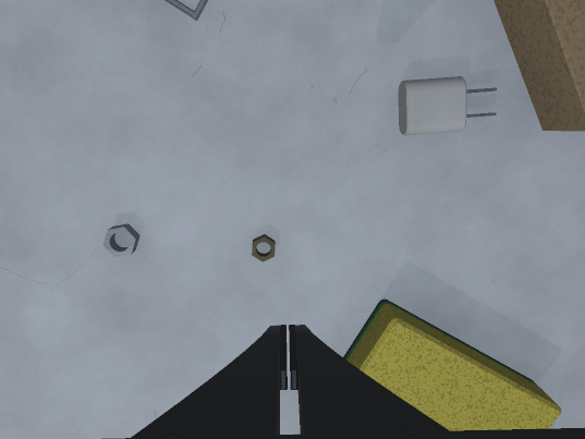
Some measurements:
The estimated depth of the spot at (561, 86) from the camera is 22 centimeters.
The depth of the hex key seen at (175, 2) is 23 centimeters.
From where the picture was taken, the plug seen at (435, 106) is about 23 centimeters away.
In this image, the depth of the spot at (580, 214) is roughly 26 centimeters.
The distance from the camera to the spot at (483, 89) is 24 centimeters.
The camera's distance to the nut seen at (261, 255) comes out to 26 centimeters.
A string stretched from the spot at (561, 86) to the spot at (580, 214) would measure 8 centimeters.
